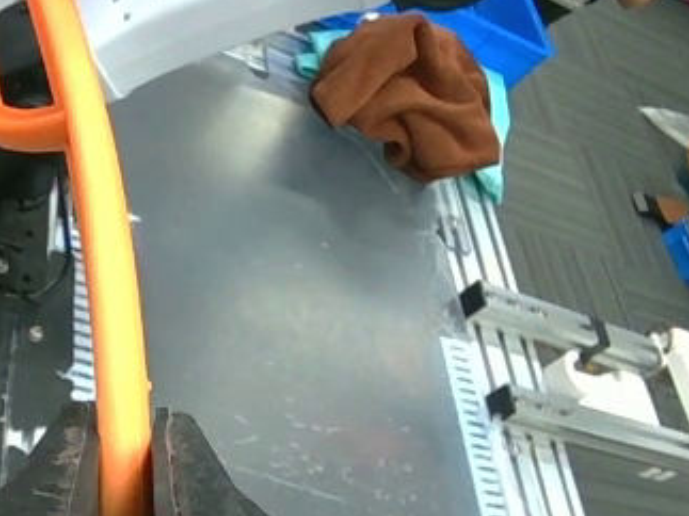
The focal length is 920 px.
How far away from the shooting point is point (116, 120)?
77.7 centimetres

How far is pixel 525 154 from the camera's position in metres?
3.00

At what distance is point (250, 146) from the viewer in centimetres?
87.3

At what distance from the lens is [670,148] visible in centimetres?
370.2

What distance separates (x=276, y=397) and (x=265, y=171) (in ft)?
0.80

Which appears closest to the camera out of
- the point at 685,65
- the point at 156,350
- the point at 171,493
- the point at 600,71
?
the point at 171,493

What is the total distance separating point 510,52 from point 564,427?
47.2cm

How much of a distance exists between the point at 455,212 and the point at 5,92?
56.2cm

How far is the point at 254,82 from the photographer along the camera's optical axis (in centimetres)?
93.3

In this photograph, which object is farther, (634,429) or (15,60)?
(634,429)

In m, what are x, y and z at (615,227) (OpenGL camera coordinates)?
(0.798, 0.087, -3.081)

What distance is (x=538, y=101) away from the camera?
3285 millimetres

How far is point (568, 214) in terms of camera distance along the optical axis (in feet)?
9.66

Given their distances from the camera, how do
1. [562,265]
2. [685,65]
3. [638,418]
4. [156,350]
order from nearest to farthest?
[156,350] → [638,418] → [562,265] → [685,65]

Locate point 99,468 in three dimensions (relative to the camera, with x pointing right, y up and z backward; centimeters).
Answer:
(-3.2, -2.8, -11.7)

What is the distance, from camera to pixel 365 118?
953 millimetres

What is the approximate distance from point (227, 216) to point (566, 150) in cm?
253.2

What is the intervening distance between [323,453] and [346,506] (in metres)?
0.04

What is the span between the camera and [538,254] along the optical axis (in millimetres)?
2699

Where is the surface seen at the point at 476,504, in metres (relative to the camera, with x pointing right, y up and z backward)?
(0.104, -0.201, -0.782)

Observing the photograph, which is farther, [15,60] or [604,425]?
[604,425]

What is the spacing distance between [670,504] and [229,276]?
1.638ft

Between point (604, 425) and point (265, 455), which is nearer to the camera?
point (265, 455)
